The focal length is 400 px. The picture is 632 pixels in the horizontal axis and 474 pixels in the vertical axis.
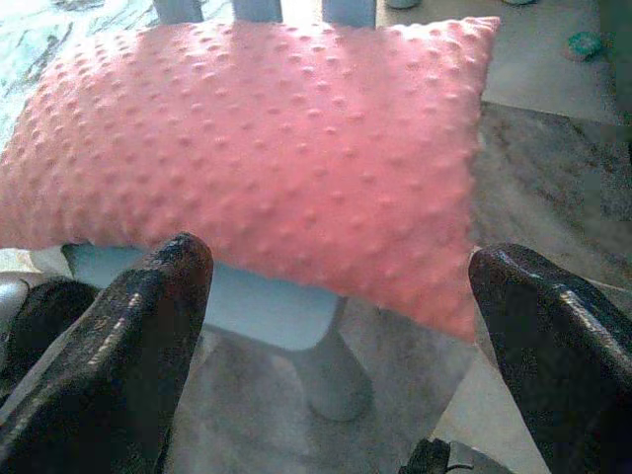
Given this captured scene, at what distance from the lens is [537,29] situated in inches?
33.14

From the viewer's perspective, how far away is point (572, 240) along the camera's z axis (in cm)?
58.2

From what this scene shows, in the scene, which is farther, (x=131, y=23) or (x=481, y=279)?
(x=131, y=23)

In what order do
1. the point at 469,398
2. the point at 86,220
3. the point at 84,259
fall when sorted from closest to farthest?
the point at 86,220, the point at 84,259, the point at 469,398

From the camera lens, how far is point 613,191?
0.612 m

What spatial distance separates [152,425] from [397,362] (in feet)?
1.649

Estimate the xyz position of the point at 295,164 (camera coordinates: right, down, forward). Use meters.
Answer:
(-0.014, -0.039, 0.238)

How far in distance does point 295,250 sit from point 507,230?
1.567 ft

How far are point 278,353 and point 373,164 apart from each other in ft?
0.473

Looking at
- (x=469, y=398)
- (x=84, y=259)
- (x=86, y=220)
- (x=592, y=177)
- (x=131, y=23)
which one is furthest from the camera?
(x=131, y=23)

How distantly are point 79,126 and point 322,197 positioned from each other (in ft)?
0.654

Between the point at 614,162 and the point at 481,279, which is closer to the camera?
the point at 481,279

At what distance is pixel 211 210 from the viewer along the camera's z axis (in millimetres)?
243

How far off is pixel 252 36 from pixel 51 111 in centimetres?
17.1

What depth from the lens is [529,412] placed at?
8.0 cm

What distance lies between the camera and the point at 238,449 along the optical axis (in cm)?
51.1

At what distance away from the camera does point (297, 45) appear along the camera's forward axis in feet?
0.957

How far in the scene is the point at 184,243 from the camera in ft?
0.301

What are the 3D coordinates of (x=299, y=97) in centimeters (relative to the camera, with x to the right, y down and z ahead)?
(-1.3, -8.6, 25.9)

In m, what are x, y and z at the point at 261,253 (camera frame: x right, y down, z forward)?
(-0.034, 0.014, 0.237)

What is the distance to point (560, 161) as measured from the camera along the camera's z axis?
2.151ft

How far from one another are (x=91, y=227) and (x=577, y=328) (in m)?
0.284

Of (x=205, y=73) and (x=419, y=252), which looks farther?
(x=205, y=73)
